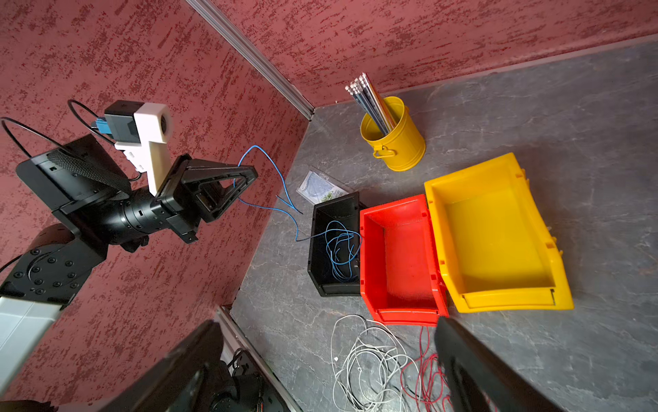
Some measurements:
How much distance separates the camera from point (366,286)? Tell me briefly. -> 38.0 centimeters from the camera.
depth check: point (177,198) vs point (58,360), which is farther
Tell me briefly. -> I think point (58,360).
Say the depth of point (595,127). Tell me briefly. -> That's 32.8 centimeters.
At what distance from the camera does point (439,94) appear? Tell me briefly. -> It's about 52.1 centimeters away.
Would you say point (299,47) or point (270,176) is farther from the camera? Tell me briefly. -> My answer is point (270,176).
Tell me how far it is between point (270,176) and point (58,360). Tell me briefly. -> I'd say 66.7 centimeters.
